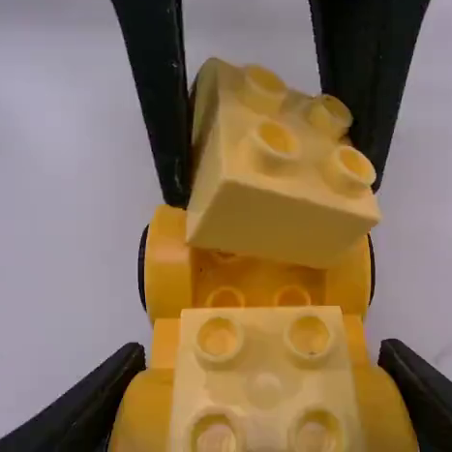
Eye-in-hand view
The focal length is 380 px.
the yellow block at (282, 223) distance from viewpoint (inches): 2.8
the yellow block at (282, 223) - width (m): 0.034
